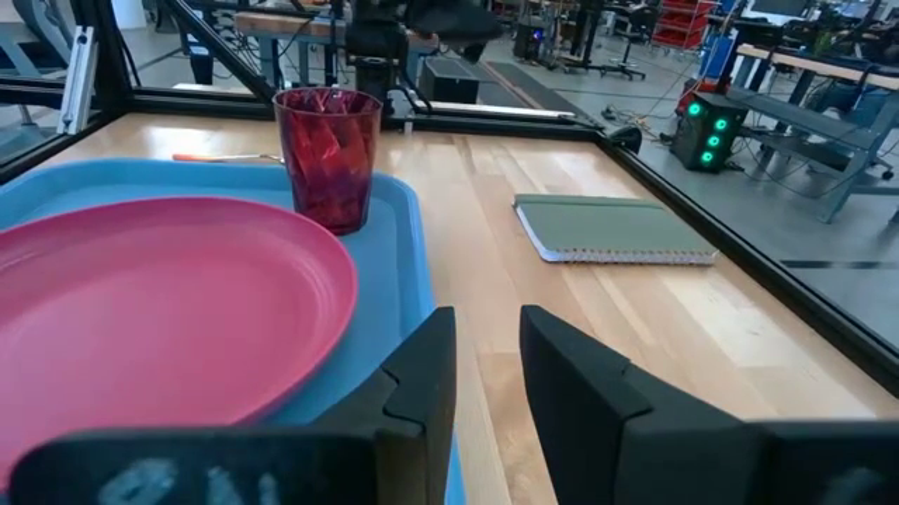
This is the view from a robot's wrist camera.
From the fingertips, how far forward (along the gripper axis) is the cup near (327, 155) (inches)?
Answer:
Around 10.8 in to go.
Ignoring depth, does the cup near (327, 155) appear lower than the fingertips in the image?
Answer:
No.
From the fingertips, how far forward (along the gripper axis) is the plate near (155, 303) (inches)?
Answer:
Around 6.9 in to go.
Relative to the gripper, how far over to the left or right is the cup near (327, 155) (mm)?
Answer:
Estimate: 109 mm left.
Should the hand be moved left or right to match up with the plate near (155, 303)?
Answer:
The plate near (155, 303)? left.
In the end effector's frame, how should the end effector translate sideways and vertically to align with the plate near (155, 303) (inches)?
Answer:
Move the gripper 8.2 in left and 3.2 in down.
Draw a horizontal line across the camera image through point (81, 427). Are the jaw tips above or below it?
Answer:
In the camera image, the jaw tips are above point (81, 427).
